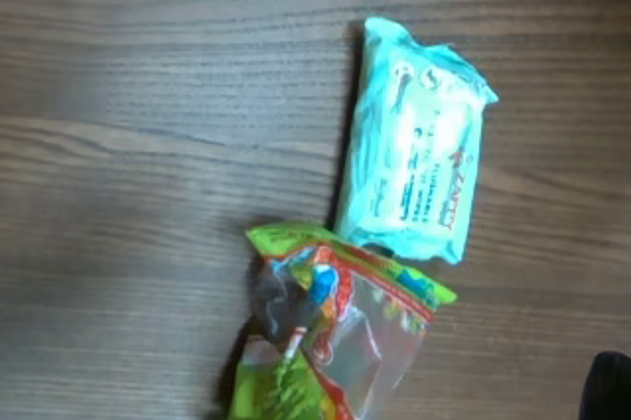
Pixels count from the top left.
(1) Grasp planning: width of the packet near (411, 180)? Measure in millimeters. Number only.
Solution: 69
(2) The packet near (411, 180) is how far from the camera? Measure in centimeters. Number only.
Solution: 33.9
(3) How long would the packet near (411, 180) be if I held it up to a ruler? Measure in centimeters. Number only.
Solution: 11.3
